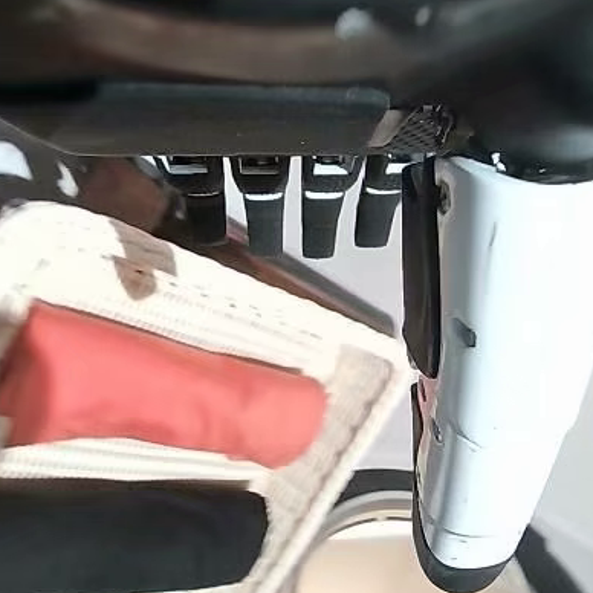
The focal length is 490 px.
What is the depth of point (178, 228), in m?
0.31
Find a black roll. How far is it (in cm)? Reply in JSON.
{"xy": [87, 540], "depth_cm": 30.0}
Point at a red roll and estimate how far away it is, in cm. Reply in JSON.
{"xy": [156, 385], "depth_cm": 29.3}
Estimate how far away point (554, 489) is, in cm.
165.7
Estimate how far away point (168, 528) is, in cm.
33.7
